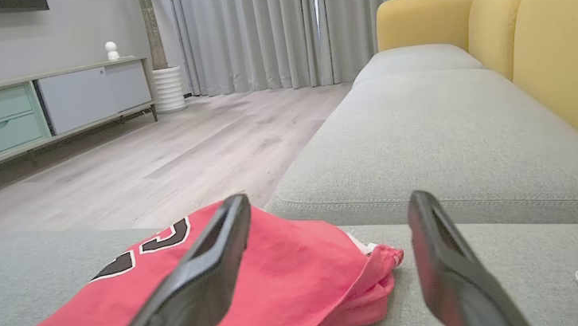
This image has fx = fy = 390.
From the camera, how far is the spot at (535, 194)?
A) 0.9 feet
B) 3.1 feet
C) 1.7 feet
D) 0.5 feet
C
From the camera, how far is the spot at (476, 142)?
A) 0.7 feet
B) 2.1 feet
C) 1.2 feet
B
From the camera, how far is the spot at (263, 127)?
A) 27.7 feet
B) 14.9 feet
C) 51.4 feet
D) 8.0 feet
D
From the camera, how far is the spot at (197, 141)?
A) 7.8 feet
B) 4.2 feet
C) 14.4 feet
A
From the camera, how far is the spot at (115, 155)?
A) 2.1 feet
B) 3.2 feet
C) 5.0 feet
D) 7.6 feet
D
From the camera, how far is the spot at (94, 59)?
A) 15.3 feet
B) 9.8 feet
B
